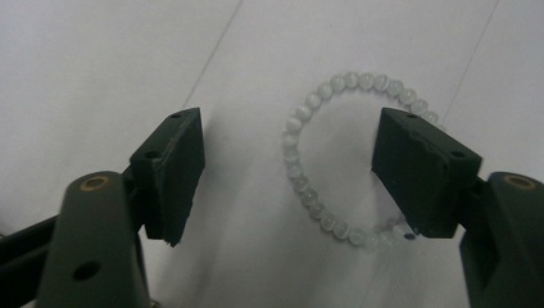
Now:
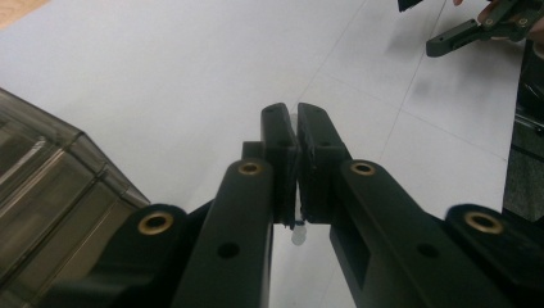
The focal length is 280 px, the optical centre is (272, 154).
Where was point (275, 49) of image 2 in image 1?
out of view
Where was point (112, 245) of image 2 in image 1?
on the gripper
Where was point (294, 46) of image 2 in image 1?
out of view
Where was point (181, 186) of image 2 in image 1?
[34, 168]
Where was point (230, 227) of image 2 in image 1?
on the gripper
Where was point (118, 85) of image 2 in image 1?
out of view
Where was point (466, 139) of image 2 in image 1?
out of view
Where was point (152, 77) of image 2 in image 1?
out of view
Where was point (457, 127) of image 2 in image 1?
out of view
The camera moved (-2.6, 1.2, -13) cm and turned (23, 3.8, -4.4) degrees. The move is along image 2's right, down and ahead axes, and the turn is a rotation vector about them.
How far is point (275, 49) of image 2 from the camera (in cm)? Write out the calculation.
In image 1: out of view, so can't triangulate
Depth by eye ≈ 30.0 cm
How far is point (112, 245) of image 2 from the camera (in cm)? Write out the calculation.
In image 1: it moves with the camera, so can't triangulate
Depth by eye ≈ 5.6 cm
